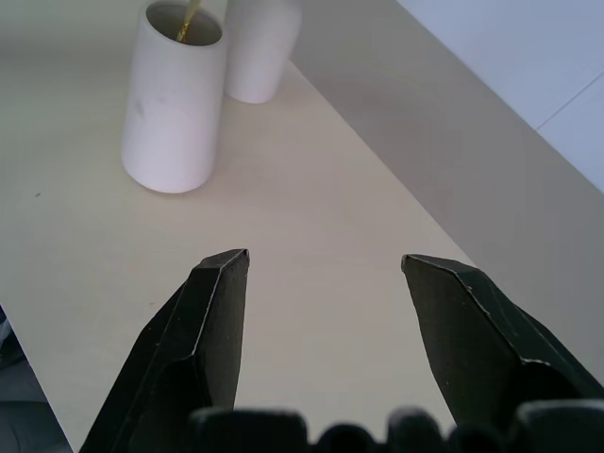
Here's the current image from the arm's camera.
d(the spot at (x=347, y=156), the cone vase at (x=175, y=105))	10 inches
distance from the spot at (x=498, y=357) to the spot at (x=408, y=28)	33 inches
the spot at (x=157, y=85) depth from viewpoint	10 inches
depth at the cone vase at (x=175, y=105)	10 inches
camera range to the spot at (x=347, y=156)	18 inches
